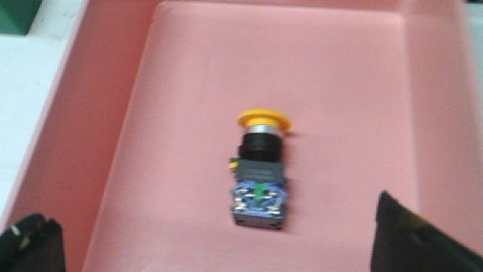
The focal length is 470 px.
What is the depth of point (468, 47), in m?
0.27
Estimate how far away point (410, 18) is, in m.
0.38
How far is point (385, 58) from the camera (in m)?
0.38
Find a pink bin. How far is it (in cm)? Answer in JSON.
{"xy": [319, 14], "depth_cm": 41.2}
